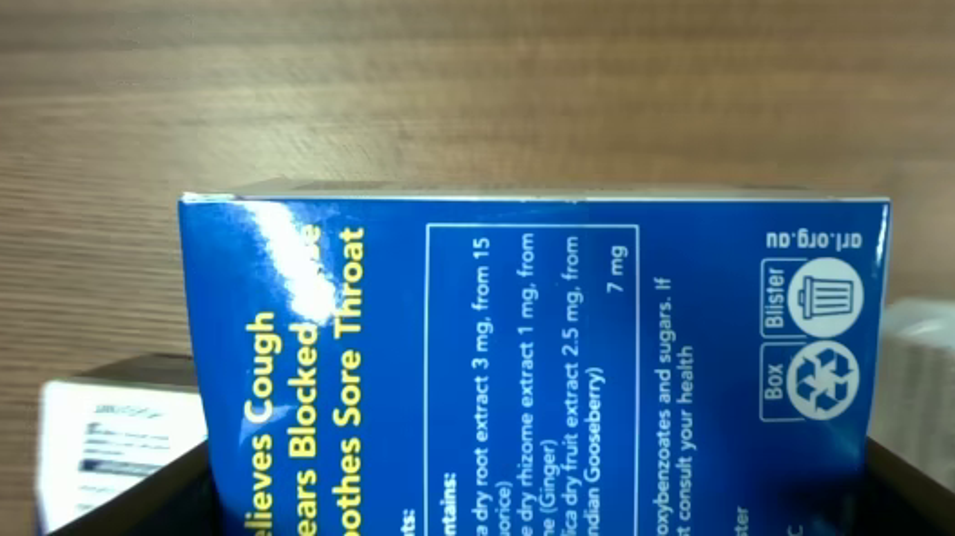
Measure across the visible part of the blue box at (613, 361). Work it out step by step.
Actual size ≈ 7.6 cm
Edges: (196, 356), (874, 365)
Size in pixels = √((874 - 196)² + (365 - 356)²) = 678 px
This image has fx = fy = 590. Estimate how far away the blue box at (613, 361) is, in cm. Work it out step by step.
Distance from the camera = focal length × actual size / size in pixels = 590 × 7.6 / 678 = 6.6 cm
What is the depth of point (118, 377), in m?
0.166
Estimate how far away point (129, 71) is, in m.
0.197
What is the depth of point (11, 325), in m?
0.195
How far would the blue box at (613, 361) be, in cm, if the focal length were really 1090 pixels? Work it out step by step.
Distance from the camera = focal length × actual size / size in pixels = 1090 × 7.6 / 678 = 12.2 cm
